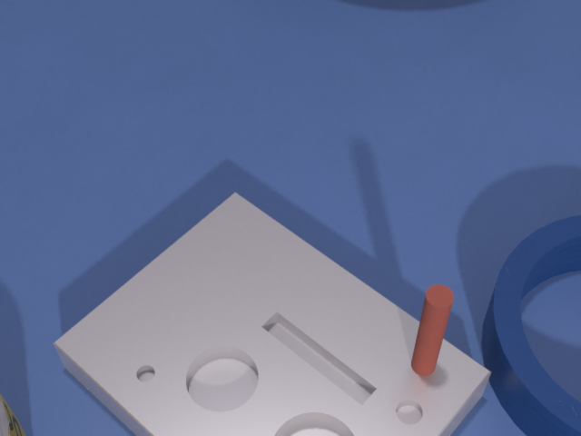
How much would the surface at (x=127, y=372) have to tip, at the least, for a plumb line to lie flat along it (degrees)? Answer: 90 degrees
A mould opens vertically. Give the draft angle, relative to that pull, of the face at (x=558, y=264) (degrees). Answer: 0 degrees
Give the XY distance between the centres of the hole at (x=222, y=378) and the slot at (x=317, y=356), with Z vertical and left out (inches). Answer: 1.3 in
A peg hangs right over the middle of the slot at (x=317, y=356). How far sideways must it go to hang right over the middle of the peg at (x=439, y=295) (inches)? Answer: 1.4 in
